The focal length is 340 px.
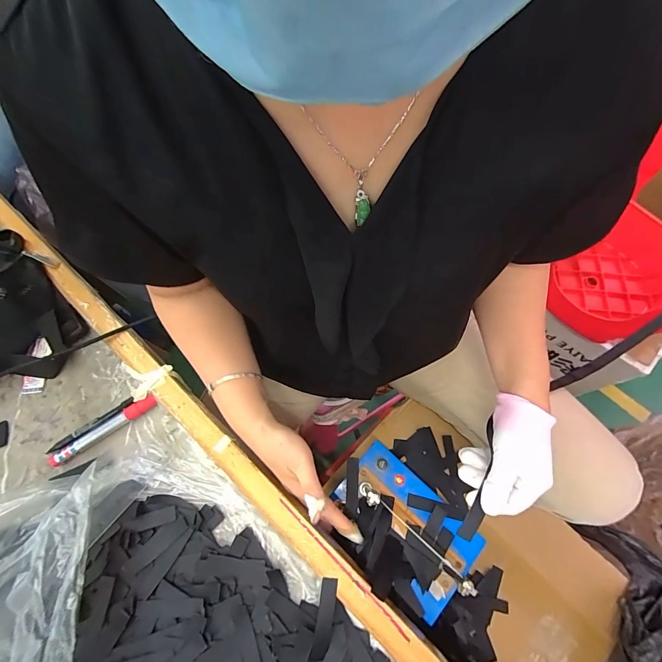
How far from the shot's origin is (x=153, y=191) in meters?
0.204

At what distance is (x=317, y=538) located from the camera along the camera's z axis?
348mm

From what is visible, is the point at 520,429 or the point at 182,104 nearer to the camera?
the point at 182,104

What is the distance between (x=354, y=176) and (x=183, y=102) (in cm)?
9.7

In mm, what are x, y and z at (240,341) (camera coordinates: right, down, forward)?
(-106, 12, 400)

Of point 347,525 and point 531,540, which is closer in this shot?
point 347,525

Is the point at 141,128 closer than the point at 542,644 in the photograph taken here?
Yes

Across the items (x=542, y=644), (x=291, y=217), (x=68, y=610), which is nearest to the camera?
(x=291, y=217)

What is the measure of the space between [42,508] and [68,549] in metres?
0.063

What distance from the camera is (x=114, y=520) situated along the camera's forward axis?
0.374 metres

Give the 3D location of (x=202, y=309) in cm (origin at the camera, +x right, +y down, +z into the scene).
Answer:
(-14.4, -2.4, 38.0)

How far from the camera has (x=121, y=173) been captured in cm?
19.6

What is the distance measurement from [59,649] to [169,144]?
1.333ft

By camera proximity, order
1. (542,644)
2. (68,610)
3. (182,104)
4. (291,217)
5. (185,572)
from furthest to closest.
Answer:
(542,644) > (185,572) > (68,610) > (291,217) > (182,104)

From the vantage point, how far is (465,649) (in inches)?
17.95

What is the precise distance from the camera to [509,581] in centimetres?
50.0

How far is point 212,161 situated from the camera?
18.9 centimetres

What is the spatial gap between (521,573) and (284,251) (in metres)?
0.585

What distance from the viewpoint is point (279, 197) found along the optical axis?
0.209 meters

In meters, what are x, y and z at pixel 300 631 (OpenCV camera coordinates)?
(-0.029, 0.292, 0.330)

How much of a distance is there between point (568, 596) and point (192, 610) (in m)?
0.516

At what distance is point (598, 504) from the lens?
1.433ft

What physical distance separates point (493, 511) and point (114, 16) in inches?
17.95
